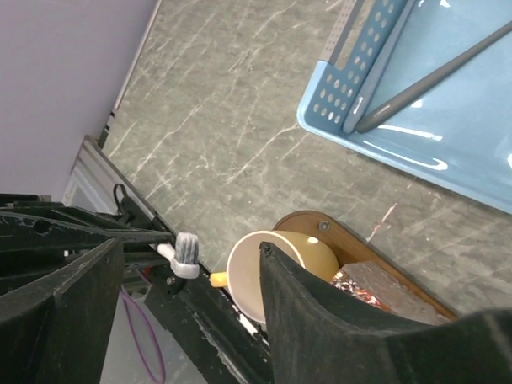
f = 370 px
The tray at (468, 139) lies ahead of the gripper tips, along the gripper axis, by 0.175 m.
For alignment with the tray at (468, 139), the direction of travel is right.
